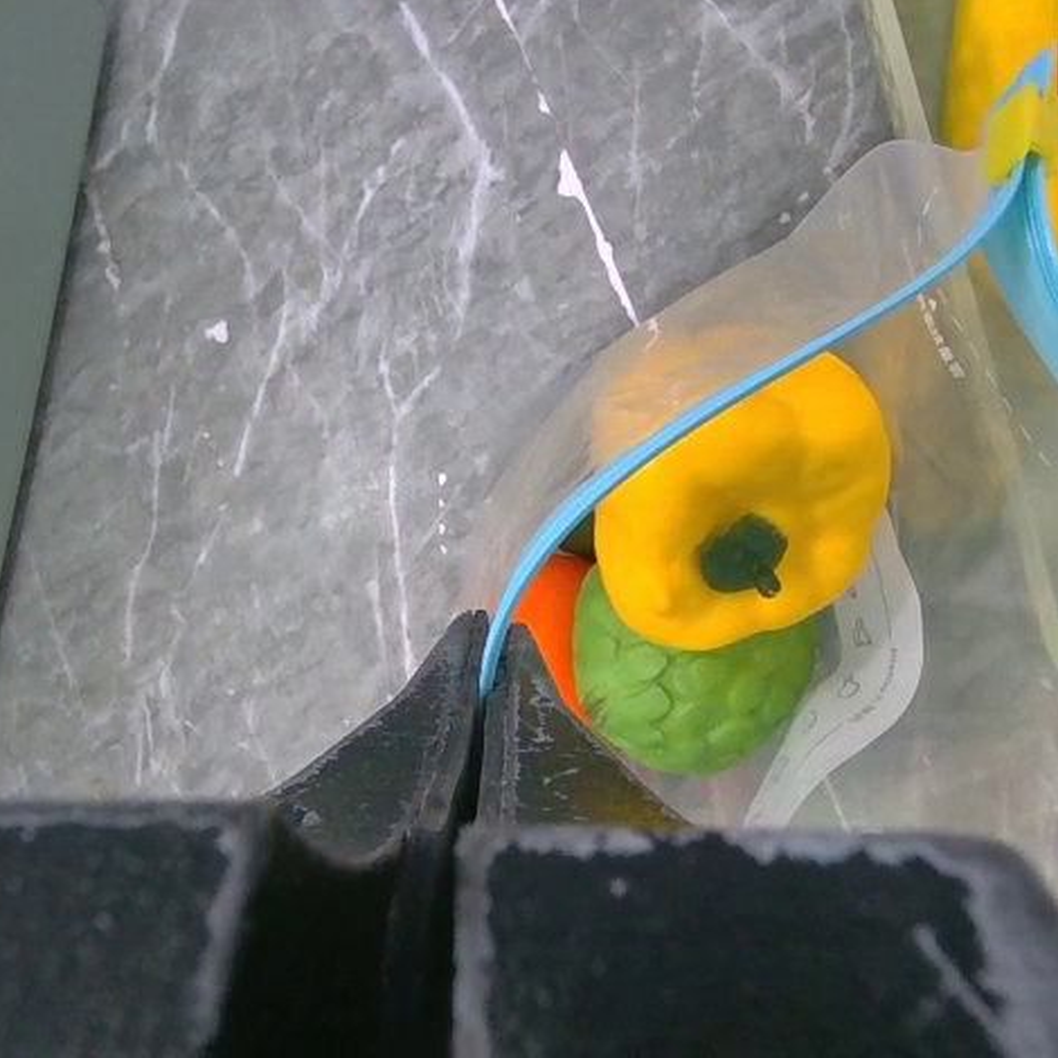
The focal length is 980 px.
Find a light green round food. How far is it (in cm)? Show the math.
Position in the image: (687, 707)
Edges: (574, 657), (794, 707)
Size in the image = √((794 - 574)² + (707 - 657)²) = 226 px
True size ≈ 6.2 cm
Distance = focal length × true size / size in the image = 980 × 6.2 / 226 = 26.9 cm
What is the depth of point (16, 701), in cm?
47.0
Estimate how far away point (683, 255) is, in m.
0.391
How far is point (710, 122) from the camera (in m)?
0.392
